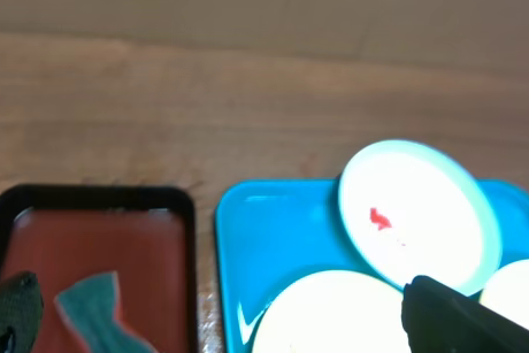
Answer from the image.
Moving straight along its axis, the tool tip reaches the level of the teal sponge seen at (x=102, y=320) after 14.6 centimeters.
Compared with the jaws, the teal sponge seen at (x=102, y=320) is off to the left.
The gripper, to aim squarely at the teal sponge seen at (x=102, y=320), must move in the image down.
